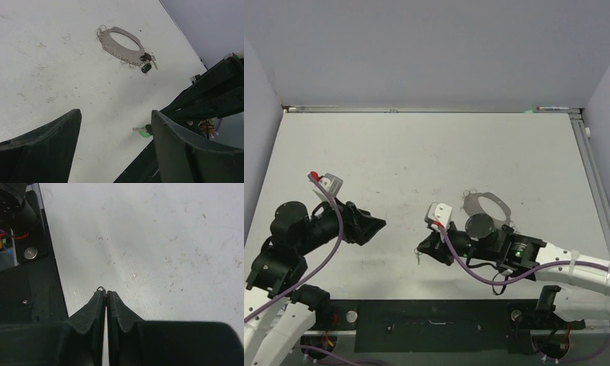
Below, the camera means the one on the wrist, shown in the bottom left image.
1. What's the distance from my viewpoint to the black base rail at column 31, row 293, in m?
0.322 meters
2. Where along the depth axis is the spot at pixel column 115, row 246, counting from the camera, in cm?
36.1 centimeters
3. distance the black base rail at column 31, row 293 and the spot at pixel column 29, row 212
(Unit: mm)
173 millimeters
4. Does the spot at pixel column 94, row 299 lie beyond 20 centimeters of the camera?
no
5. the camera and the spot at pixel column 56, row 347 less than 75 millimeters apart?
yes
